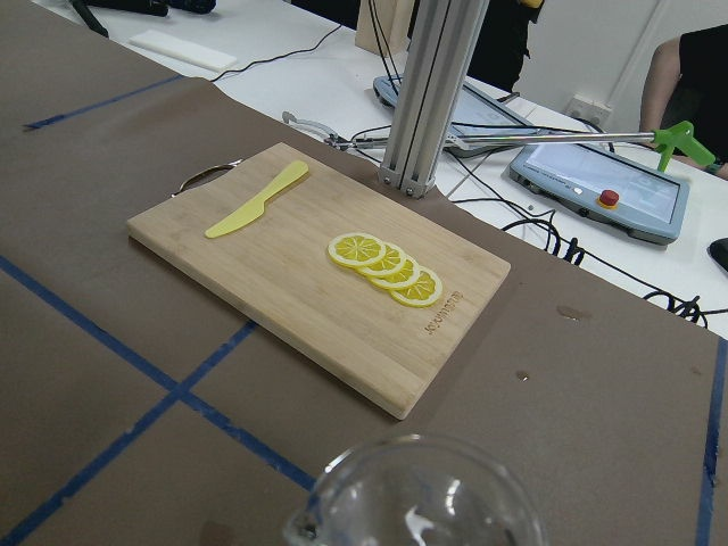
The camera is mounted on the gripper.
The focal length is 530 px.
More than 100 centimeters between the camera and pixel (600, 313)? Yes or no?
No
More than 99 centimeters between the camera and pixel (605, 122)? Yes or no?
Yes
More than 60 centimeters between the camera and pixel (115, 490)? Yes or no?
No
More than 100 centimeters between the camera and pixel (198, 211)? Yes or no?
No
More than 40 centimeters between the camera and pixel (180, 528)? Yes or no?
No
